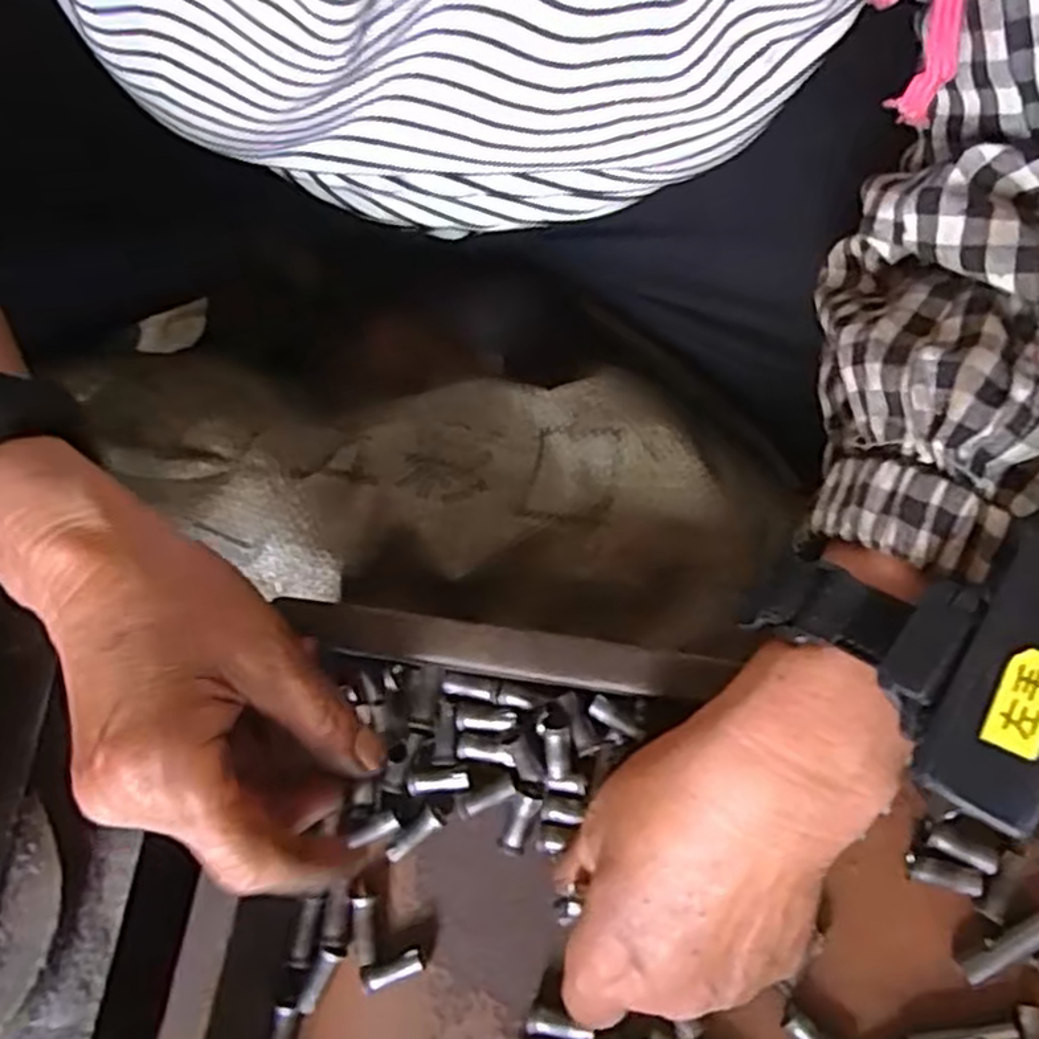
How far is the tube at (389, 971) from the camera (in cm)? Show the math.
Endpoints: (361, 983), (426, 957)
Real span ≈ 2.7 cm
Span in the image = √((426 − 361)² + (983 − 957)²) = 70 px
Focal length ≈ 840 px
Distance = focal length × real span / span in the image = 840 × 2.7 / 70 = 32.4 cm
